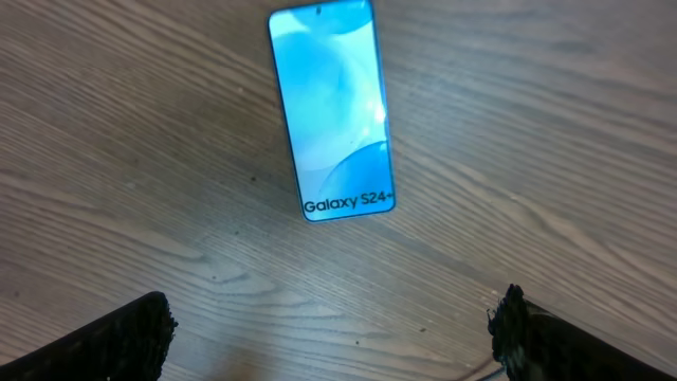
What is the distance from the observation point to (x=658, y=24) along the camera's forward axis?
245mm

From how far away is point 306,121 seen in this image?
0.254 meters

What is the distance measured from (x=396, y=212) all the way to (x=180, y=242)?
7.22 inches

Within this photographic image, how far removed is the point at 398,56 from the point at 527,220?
0.171m

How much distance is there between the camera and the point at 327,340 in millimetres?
317

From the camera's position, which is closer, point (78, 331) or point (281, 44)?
point (78, 331)

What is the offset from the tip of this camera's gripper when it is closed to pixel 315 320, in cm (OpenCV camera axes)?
(-2.1, 8.3, 21.6)

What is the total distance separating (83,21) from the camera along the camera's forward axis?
0.243 m

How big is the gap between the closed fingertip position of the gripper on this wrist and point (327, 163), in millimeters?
176

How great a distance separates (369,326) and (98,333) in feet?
0.893

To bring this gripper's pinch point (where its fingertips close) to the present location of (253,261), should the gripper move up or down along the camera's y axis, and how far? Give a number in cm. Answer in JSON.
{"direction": "down", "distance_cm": 2.7}

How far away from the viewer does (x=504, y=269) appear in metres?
0.298

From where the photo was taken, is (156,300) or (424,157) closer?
(156,300)

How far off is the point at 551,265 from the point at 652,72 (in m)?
0.166

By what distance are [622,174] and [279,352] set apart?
33.3 cm

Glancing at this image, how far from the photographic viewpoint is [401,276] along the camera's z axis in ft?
0.982

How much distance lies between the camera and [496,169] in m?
0.274

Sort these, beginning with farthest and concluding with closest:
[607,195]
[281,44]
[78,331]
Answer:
[607,195] > [281,44] > [78,331]

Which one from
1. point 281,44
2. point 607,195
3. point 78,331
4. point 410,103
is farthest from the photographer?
point 607,195

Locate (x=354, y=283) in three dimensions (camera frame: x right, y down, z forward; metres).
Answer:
(0.013, 0.081, 0.301)

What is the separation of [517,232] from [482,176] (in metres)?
0.060

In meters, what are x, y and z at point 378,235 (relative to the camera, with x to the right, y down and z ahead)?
(0.032, 0.037, 0.289)

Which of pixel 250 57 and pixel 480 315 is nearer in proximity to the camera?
pixel 250 57

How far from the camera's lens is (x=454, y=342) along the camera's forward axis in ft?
1.044

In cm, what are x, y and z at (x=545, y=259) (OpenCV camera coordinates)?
(17.8, 6.0, 29.5)

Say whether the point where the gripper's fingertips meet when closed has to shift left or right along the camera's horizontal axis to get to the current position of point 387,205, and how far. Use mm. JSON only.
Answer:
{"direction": "right", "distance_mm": 39}

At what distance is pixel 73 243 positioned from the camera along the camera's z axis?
290 millimetres
